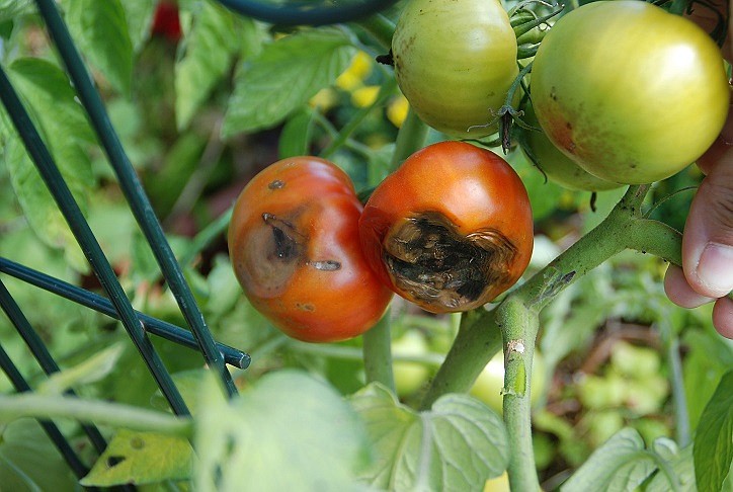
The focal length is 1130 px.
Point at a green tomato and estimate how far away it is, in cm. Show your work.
Pixel: (556, 160)
Opposite edges: (518, 129), (602, 190)
Span in the image = √((602 - 518)² + (190 - 129)²) = 104 px
Actual span ≈ 3.5 cm
Depth = focal length · actual span / span in the image = 1130 · 3.5 / 104 = 38.0 cm
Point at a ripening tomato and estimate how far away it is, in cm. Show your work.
Pixel: (304, 252)
Opposite edges: (271, 165), (338, 339)
Span in the image = √((338 - 271)² + (339 - 165)²) = 186 px
Actual span ≈ 6.5 cm
Depth = focal length · actual span / span in the image = 1130 · 6.5 / 186 = 39.5 cm
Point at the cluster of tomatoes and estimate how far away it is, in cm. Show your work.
Pixel: (378, 242)
Opposite edges: (232, 260), (530, 218)
Span in the image = √((530 - 232)² + (260 - 218)²) = 301 px
Actual span ≈ 10.2 cm
Depth = focal length · actual span / span in the image = 1130 · 10.2 / 301 = 38.3 cm
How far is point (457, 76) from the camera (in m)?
0.354
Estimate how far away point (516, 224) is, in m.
0.365
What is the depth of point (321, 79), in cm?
49.1
